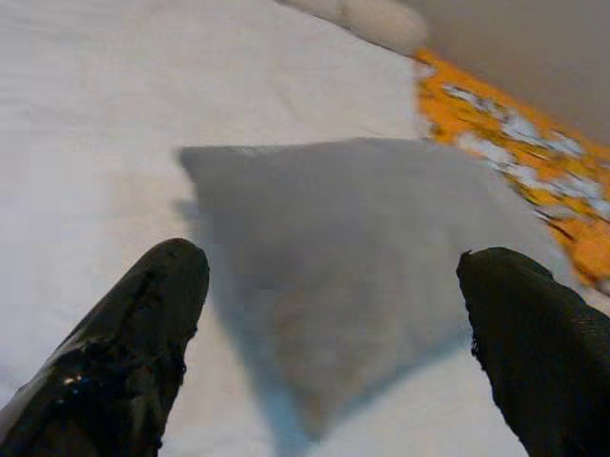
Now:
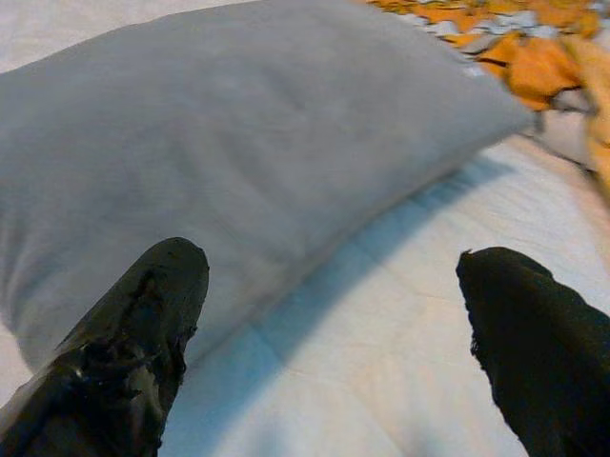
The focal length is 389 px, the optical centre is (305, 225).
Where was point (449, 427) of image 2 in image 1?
out of view
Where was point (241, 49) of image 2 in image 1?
[437, 207]
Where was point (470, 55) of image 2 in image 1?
[546, 217]
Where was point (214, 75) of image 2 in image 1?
[422, 225]
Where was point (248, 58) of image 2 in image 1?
[440, 216]
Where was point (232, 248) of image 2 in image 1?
[405, 339]
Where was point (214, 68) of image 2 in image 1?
[423, 219]
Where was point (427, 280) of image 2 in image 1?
[472, 386]
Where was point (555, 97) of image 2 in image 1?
[600, 281]
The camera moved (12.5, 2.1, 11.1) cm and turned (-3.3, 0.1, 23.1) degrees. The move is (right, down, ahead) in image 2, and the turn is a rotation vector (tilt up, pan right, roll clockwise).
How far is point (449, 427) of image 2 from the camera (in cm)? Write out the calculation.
Same point in image 1: out of view, so can't triangulate
Estimated depth ≈ 22.8 cm
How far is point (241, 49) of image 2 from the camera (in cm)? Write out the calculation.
Same point in image 1: (437, 207)
Lens distortion: small
Corrected for the turn = (437, 207) rotated by (3.3, -0.1, -23.1) degrees = (415, 134)
Disparity in x = 415 − 241 = 174 px
Pixels from centre = 415 − 305 = 110 px
Depth = (focal length × move right − pixels from centre × move ahead) / disparity = (389 × 12.5 − 110 × 11.1) / 174 = (4862.5 − 1221) / 174 = 3641.5 / 174 = 20.9 cm
